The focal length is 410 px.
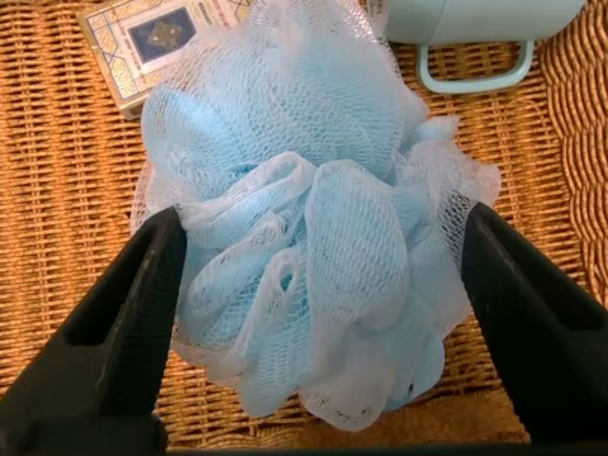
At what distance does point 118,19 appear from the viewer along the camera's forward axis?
23.1cm

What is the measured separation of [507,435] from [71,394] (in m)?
0.23

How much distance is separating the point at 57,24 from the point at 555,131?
317 millimetres

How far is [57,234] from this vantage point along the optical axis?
0.770 ft

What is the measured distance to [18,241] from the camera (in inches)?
9.16

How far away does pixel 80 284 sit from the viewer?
233 millimetres

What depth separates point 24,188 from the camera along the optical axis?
23.5cm

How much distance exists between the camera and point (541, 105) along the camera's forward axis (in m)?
0.26

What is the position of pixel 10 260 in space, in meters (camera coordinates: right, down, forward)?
(-0.174, 0.019, 0.231)

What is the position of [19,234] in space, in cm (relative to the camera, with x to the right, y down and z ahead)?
(-16.9, 0.4, 23.3)

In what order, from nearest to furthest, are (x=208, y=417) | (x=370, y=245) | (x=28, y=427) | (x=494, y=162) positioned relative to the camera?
(x=28, y=427), (x=370, y=245), (x=208, y=417), (x=494, y=162)

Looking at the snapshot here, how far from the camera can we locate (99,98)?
24.3cm

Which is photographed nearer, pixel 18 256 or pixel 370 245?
pixel 370 245

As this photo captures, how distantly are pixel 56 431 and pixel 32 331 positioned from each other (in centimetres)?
21.1

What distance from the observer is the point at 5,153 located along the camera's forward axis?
0.24m

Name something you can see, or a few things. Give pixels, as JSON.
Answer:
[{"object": "pale blue bath pouf", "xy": [309, 215]}]

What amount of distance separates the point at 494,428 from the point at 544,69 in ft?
0.71

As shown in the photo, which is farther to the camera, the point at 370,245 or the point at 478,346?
the point at 478,346
